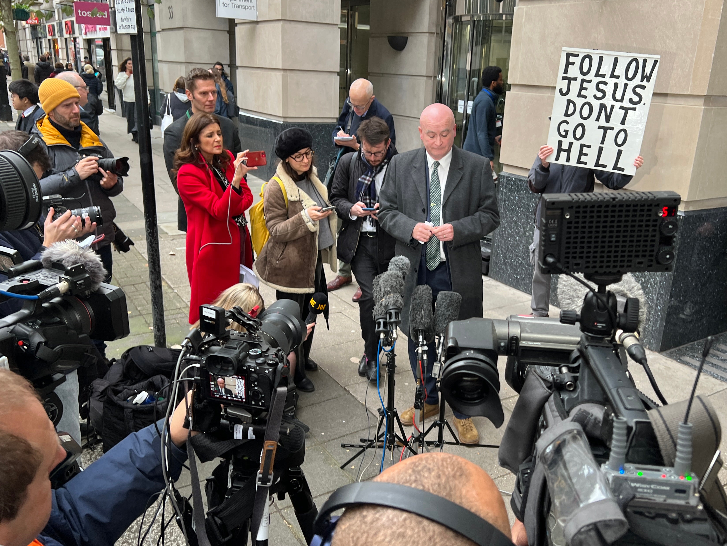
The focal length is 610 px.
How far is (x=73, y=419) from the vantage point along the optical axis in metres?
3.19

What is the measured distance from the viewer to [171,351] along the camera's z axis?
381 centimetres

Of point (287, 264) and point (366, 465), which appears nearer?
point (366, 465)

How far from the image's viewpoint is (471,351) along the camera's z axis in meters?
1.73

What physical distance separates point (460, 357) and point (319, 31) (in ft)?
29.9

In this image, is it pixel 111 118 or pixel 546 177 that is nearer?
pixel 546 177

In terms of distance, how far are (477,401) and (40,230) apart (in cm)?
343

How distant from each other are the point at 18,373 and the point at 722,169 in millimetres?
5114

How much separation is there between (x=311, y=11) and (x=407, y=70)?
1881 millimetres

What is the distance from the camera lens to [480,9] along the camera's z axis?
27.4 feet

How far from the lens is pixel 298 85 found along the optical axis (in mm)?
9858

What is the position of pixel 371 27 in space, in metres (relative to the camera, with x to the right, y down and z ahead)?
(0.16, -4.57, 11.44)

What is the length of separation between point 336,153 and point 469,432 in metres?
6.38

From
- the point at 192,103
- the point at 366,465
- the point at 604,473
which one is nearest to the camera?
the point at 604,473

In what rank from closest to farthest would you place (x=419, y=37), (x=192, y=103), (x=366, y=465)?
(x=366, y=465) → (x=192, y=103) → (x=419, y=37)

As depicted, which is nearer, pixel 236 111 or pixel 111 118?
pixel 236 111

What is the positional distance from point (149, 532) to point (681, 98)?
481 centimetres

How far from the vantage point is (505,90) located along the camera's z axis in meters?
8.52

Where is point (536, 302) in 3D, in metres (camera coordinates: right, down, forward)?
(1.59, 0.27, 5.54)

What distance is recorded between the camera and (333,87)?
10202 mm

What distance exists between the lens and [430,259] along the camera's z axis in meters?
4.06

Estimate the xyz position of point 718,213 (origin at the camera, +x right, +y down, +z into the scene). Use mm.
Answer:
(3019, -502, 5071)

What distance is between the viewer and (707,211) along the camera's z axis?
197 inches
